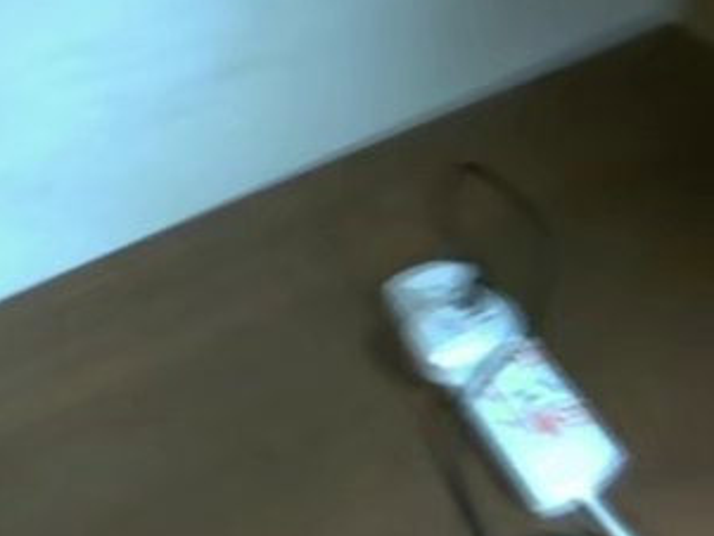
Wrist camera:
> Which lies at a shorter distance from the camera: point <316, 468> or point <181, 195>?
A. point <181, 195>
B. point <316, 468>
B.
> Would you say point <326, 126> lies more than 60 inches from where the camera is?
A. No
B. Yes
A.
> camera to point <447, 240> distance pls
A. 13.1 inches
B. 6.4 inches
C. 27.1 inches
C.
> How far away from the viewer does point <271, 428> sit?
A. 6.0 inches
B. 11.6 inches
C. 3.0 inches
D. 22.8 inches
D.
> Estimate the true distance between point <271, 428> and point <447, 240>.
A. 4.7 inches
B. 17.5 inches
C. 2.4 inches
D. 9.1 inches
D.
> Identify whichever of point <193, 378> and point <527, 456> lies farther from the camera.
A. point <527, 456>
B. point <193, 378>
B.
